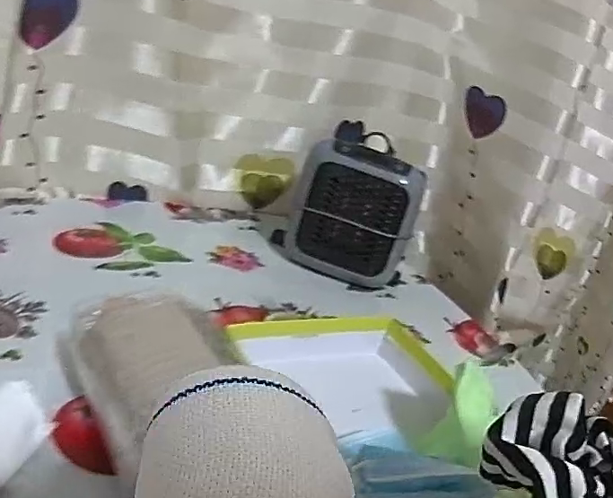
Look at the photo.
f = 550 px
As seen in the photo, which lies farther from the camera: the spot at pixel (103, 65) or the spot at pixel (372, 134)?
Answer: The spot at pixel (372, 134)
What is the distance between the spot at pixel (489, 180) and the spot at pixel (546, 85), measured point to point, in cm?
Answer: 15 cm
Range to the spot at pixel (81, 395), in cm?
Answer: 30 cm
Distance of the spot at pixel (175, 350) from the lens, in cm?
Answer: 26 cm
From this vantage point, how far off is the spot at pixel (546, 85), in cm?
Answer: 60 cm
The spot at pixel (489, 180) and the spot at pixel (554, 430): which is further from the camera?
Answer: The spot at pixel (489, 180)
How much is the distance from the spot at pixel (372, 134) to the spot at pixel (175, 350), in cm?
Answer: 48 cm
